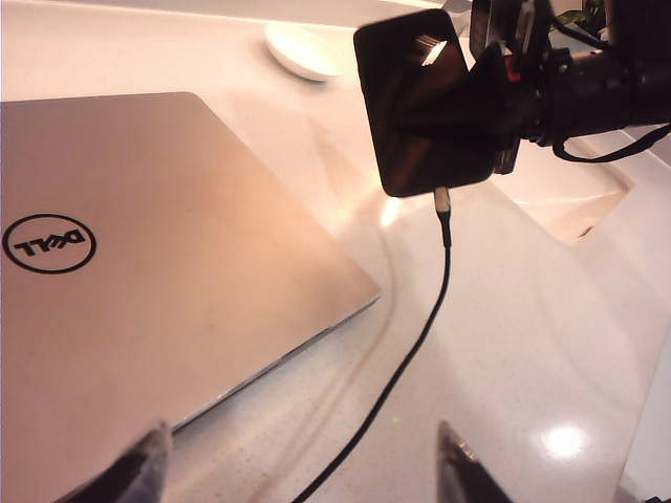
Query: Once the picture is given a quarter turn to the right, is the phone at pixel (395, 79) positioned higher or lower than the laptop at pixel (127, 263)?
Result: lower
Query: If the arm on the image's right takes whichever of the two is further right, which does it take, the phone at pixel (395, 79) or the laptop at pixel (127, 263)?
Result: the phone
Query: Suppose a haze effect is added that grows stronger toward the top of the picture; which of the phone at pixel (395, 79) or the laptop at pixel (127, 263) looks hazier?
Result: the phone
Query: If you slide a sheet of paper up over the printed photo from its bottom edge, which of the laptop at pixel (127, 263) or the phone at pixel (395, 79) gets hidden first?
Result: the laptop
